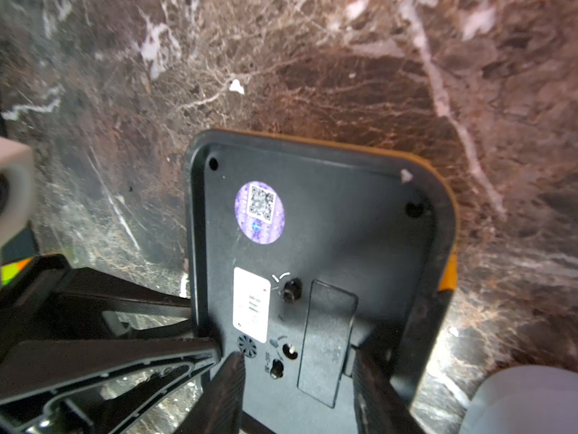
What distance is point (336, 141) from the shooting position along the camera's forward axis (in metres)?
0.111

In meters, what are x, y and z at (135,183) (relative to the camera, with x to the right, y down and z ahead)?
(-0.116, -0.023, 0.189)

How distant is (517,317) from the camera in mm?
94

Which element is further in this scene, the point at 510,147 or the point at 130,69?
the point at 130,69

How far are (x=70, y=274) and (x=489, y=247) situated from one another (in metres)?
0.198

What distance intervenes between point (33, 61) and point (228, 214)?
9.66 inches

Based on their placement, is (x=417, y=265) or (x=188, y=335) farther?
(x=188, y=335)

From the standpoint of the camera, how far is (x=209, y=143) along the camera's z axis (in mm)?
96

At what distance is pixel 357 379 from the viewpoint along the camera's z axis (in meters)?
0.085

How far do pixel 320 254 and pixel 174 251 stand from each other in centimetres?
14.0

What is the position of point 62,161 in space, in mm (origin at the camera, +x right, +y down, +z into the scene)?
(-209, -48, 233)

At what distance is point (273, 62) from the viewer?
11.5 cm

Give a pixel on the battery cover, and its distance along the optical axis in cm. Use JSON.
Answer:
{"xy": [324, 339], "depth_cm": 9.6}

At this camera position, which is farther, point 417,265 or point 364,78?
point 364,78

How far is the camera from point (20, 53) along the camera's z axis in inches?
8.57

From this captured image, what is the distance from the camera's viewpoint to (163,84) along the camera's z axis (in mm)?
151

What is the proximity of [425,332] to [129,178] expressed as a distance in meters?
0.212

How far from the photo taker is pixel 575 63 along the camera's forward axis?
0.072 meters
